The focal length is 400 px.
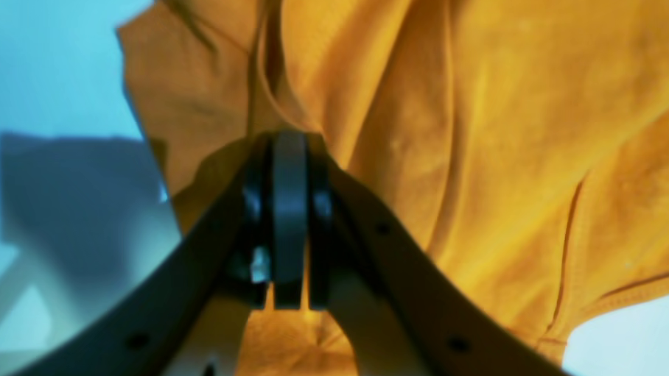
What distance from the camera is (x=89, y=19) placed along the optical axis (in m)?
0.122

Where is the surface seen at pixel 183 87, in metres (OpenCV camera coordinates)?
(-0.051, -0.033, 0.132)

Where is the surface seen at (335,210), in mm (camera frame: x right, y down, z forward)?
(0, 5, 91)

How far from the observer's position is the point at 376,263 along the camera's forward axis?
0.074 meters

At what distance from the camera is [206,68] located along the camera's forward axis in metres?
0.133

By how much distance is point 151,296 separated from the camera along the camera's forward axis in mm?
63

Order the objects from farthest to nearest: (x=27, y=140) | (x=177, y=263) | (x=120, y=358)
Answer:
(x=27, y=140) → (x=177, y=263) → (x=120, y=358)

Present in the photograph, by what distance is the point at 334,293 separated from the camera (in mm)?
95

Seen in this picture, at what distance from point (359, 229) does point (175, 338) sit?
0.041m

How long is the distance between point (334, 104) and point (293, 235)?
70mm

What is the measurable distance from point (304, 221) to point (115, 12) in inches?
3.77

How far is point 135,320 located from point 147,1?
109 millimetres

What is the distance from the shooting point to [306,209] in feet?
0.296

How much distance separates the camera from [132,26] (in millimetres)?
125

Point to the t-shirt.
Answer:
(487, 118)

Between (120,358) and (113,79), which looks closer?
(120,358)

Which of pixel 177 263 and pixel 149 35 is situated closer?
pixel 177 263

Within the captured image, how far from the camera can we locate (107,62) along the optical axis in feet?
0.413
